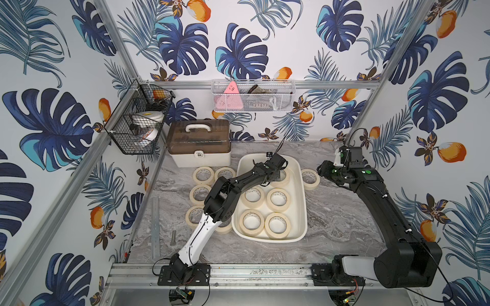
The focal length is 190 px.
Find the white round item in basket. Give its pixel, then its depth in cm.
(146, 118), 80.6 cm
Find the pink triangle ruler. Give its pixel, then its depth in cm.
(230, 99), 88.5 cm
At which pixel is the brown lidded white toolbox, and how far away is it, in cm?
(194, 143), 98.4 cm
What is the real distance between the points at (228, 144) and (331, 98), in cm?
60.7
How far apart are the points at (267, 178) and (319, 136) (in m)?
0.66
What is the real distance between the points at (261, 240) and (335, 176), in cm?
37.9
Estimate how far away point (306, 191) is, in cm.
100.6
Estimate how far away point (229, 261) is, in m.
0.80
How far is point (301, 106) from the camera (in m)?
1.07
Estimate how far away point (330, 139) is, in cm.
125.2
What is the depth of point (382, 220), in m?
0.48
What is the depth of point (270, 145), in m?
1.22
